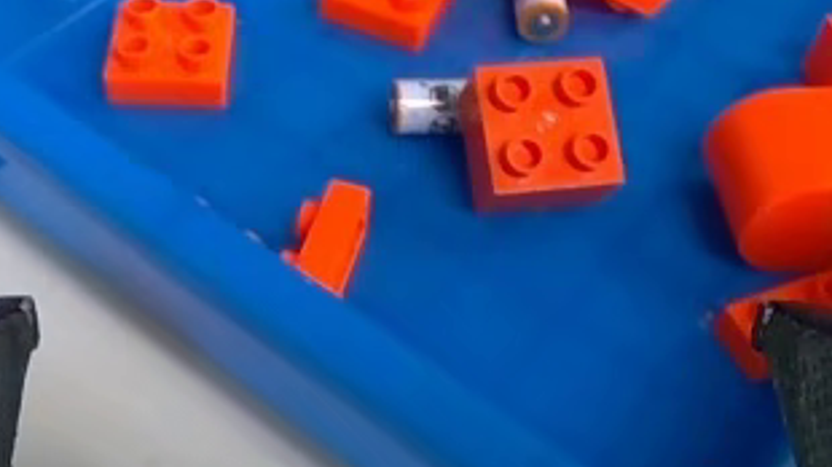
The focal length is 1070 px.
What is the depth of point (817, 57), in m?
0.278
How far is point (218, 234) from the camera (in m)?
0.172
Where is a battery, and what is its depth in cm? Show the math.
Position in the image: (422, 103)
Edges: (390, 106), (457, 106)
Span in pixels = 457 - 390 = 67 px
True span ~ 1.6 cm
Distance from the camera = focal length * true span / span in pixels = 1070 * 1.6 / 67 = 25.6 cm
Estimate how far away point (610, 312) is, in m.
0.237
